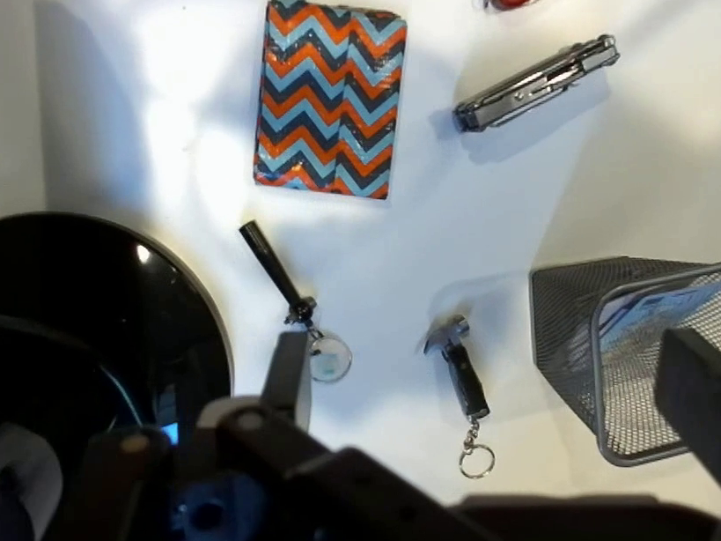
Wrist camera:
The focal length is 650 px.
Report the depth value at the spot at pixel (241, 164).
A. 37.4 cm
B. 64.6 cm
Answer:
A.
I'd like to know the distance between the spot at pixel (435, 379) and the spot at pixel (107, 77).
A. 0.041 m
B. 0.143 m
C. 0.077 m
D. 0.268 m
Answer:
D.
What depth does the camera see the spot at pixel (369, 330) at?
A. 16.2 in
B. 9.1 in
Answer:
A.
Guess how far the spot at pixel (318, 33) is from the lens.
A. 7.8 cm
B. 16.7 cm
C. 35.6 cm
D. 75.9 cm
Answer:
C.
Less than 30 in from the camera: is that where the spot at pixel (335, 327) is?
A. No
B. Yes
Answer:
B.
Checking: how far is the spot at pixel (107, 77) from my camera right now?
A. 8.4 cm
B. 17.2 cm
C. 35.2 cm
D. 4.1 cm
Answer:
C.
